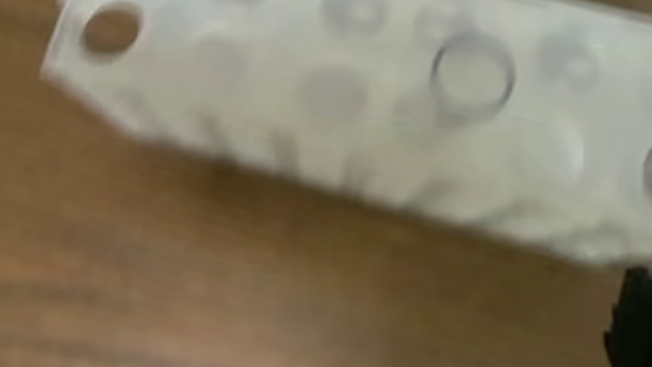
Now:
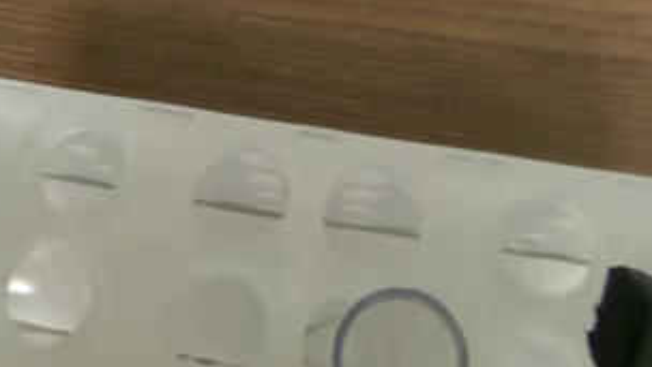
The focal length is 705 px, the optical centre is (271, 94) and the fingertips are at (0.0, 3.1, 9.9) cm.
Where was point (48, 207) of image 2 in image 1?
[217, 5]
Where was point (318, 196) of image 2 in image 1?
[409, 14]
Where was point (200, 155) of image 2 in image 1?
out of view
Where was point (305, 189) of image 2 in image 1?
[400, 8]
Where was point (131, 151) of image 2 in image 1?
out of view
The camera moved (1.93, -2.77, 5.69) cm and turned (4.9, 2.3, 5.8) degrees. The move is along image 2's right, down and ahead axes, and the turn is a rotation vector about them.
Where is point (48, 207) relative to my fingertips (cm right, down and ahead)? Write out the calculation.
In image 1: (217, 5)
Lens distortion: small
Corrected for the turn = (217, 5) rotated by (-4.9, -2.3, -5.8) degrees = (183, 73)
Parallax in x = 183 - 48 = 135 px
Pixels from centre = 183 - 271 = -88 px
Depth = (focal length × move right - pixels from centre × move ahead) / parallax = (705 × 1.93 - (-88) × 5.69) / 135 = (1360.65 - (-500.72)) / 135 = 1861.37 / 135 = 13.8 cm
Right of the camera = (x - centre x) × depth / focal length = (48 - 271) × 13.8 / 705 = -4.4 cm
Down from the camera = (y - centre y) × depth / focal length = (207 - 94) × 13.8 / 705 = 2.2 cm
From the fingertips = (right, down, depth) - fingertips = (-4.4, 2.2, 13.8) - (0.0, 3.1, 9.9) = (-4.4, -0.9, 3.9) cm
Between the fingers? no
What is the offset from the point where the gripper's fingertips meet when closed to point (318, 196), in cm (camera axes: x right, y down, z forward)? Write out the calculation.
In image 1: (409, 14)
Lens distortion: small
Corrected for the turn = (409, 14) rotated by (-4.9, -2.3, -5.8) degrees = (373, 63)
Parallax in y = 63 - 196 = -133 px
Pixels from centre = 63 - 94 = -31 px
Depth = (focal length × move down - pixels from centre × move ahead) / parallax = (705 × (-2.77) - (-31) × 5.69) / (-133) = (-1952.85 - (-176.39)) / (-133) = -1776.46 / (-133) = 13.4 cm
Right of the camera = (x - centre x) × depth / focal length = (318 - 271) × 13.4 / 705 = 0.9 cm
Down from the camera = (y - centre y) × depth / focal length = (196 - 94) × 13.4 / 705 = 1.9 cm
From the fingertips = (right, down, depth) - fingertips = (0.9, 1.9, 13.4) - (0.0, 3.1, 9.9) = (0.9, -1.2, 3.5) cm
Between the fingers? no
